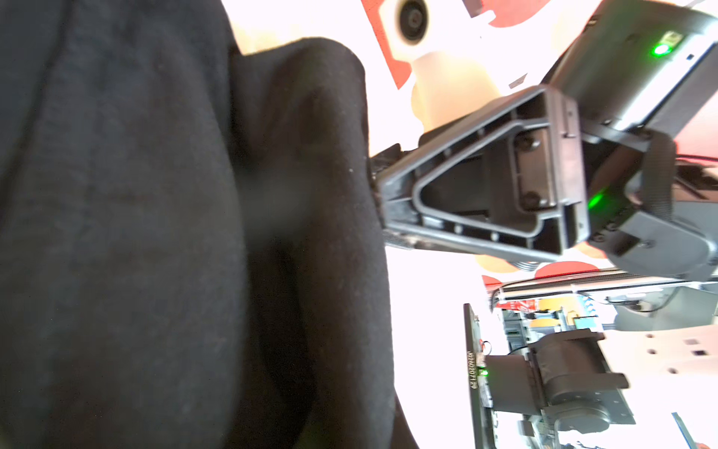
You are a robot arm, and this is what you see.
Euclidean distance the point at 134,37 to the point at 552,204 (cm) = 14.5
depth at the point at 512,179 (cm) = 10.4
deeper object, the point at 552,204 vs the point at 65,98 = point at 552,204
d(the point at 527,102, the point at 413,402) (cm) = 18.8
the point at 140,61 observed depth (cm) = 6.4
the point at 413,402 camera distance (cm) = 18.2
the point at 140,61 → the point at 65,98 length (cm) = 1.9
